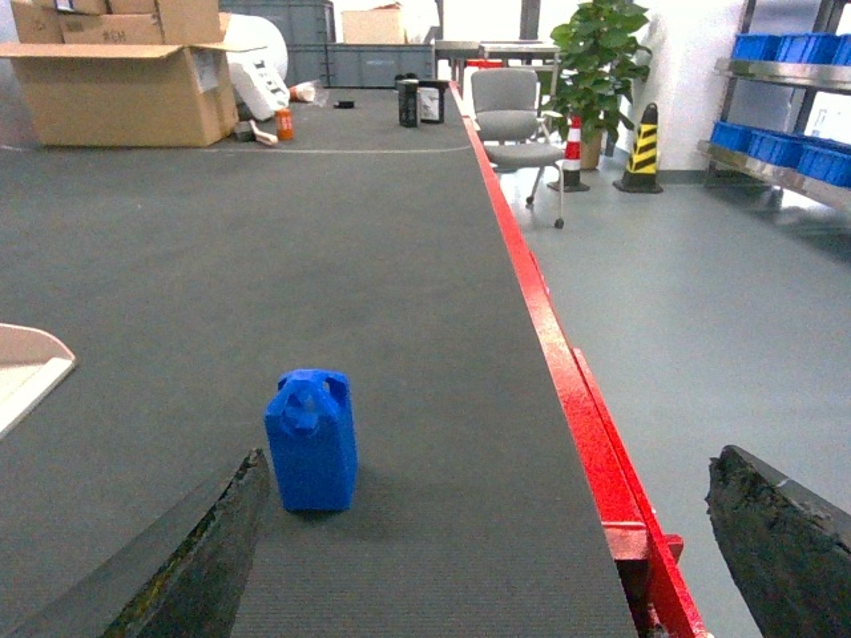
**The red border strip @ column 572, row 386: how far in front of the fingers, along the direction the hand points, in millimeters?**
321 mm.

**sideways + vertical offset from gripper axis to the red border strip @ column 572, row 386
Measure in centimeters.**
11.1 cm right, 21.9 cm down.

